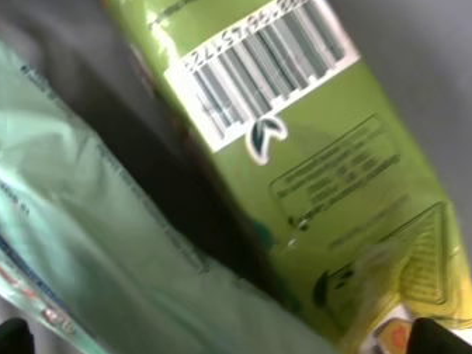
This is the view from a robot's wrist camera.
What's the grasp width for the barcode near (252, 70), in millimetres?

Around 19 mm.

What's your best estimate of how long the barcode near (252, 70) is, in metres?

Around 0.035 m.

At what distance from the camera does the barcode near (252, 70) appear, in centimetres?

Around 8.8 cm.

